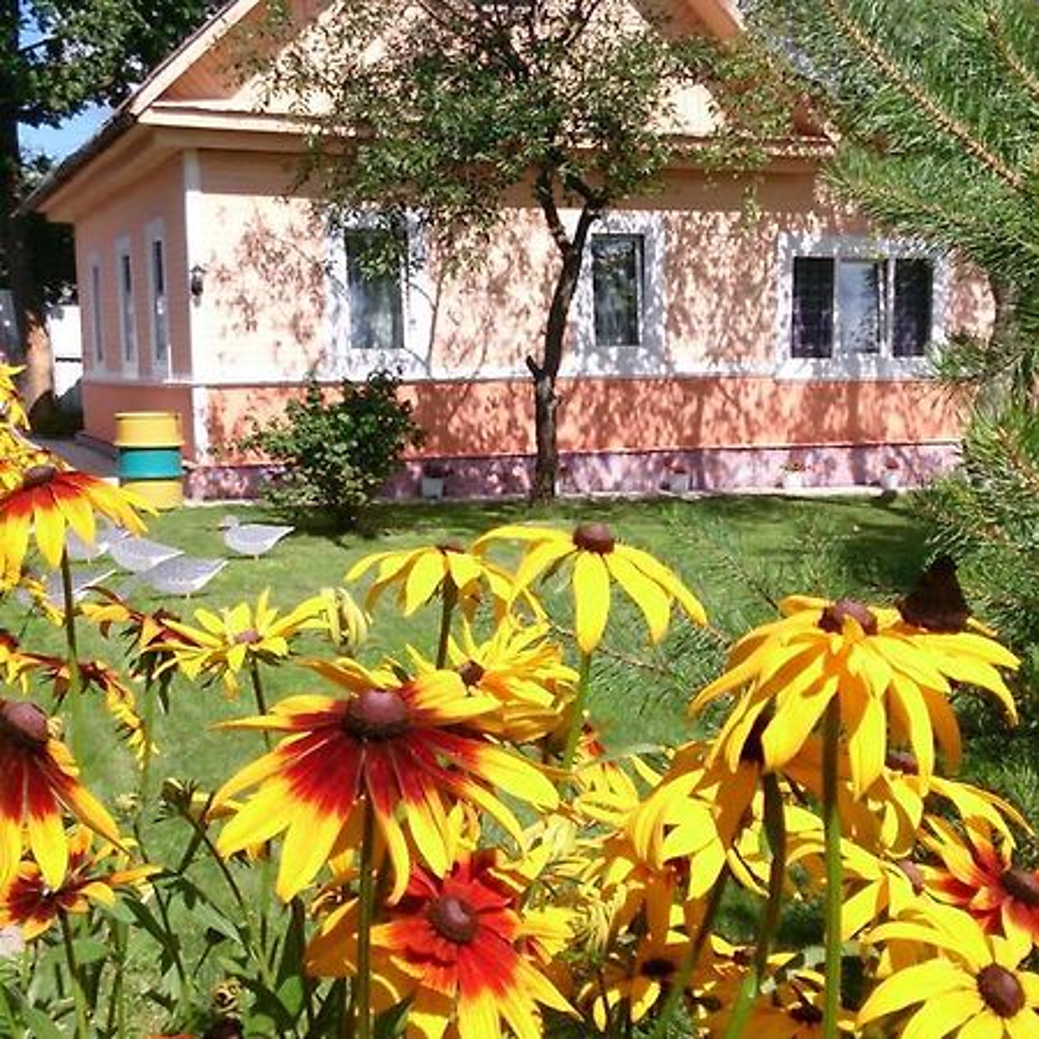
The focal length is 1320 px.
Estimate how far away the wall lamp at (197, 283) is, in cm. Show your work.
Opposite edges: (197, 264), (197, 301)
Real span ≈ 35.2 cm
Span in the image = 301 - 264 = 37 px
Depth = focal length * real span / span in the image = 1320 * 35.2 / 37 = 1255.8 cm
